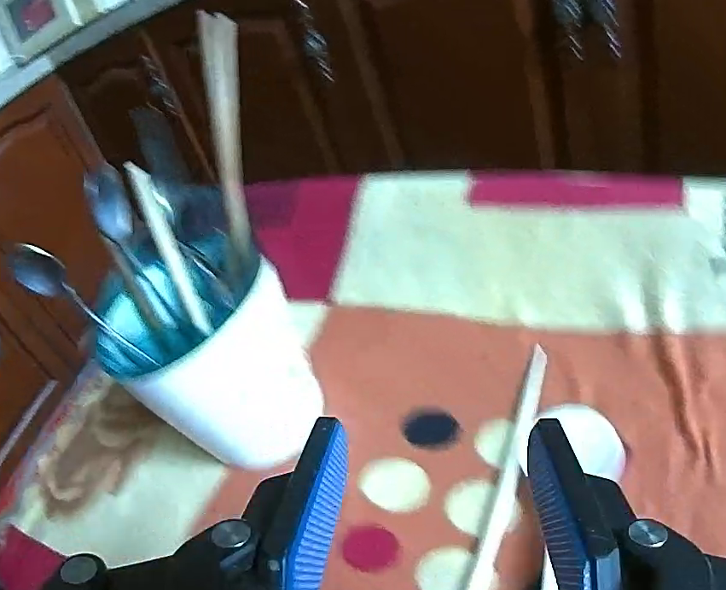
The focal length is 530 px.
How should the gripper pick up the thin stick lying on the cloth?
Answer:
Gently, closing across its narrow width
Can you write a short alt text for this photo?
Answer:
A robot gripper reaches over a colourful patterned cloth beside a white container of utensils, with dark wooden cupboards behind.
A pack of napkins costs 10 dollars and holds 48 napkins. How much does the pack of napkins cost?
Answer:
The pack of napkins costs 10 dollars.
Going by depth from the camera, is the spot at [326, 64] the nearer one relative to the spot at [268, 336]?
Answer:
no
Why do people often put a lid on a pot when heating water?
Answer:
To keep heat in so it boils faster
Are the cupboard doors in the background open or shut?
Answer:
The cupboard doors are shut.
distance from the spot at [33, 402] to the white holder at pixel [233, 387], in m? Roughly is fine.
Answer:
1.20
